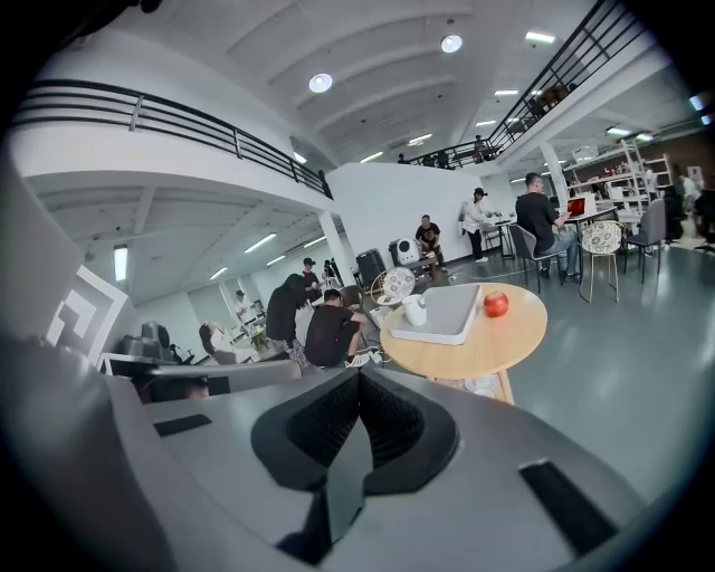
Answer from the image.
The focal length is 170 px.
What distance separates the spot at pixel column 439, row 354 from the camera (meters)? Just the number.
0.4

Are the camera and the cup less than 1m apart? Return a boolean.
True

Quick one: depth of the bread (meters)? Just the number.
No bread in this image.

